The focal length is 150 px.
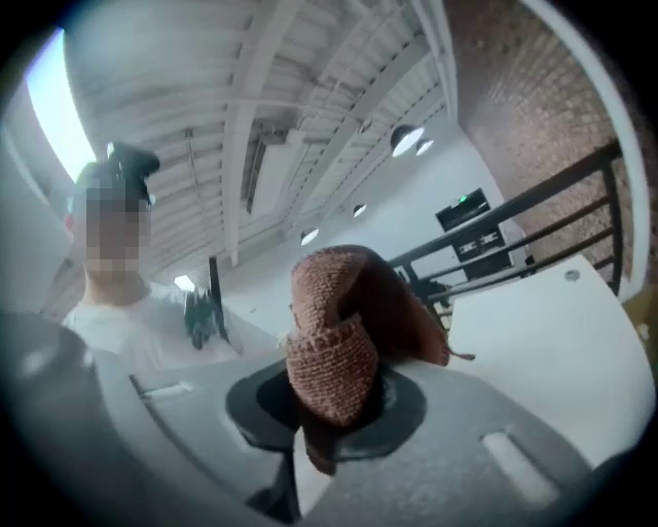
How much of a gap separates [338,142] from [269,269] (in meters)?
3.618

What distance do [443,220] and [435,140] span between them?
267.0cm

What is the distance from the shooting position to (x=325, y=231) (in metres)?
5.678

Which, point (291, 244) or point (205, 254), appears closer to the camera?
point (205, 254)

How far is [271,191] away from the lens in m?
2.258

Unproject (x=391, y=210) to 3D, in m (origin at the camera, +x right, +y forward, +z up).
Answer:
(2.251, 5.415, 2.052)

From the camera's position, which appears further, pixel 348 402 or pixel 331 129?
pixel 331 129

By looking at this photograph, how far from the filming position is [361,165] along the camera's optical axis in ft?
13.063

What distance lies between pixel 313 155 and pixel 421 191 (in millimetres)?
3981

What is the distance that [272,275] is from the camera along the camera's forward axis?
4.374 m

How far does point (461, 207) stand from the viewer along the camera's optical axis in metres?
4.120

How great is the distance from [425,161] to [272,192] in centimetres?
477.9

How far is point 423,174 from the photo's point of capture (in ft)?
13.881

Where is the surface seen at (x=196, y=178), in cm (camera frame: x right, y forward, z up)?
(-159.9, 137.6, 104.0)

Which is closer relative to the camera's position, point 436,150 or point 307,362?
point 307,362

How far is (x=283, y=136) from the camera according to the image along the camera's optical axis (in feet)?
5.032

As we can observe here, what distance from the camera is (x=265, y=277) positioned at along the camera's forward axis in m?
4.257
